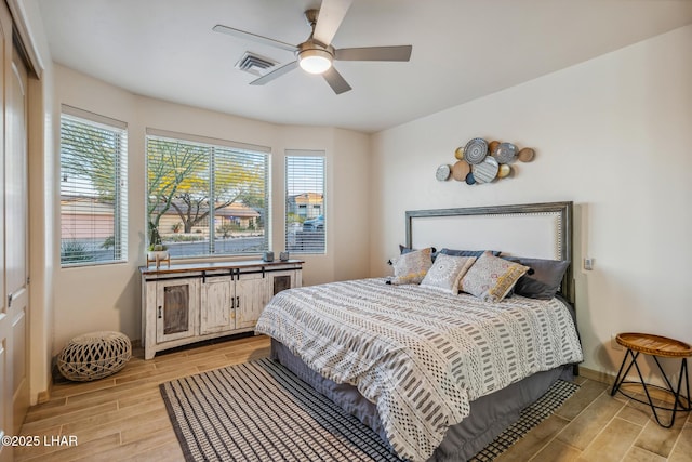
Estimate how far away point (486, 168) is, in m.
3.578
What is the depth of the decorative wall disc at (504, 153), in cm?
340.0
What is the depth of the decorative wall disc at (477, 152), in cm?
363.9
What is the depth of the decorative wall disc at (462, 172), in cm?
381.2
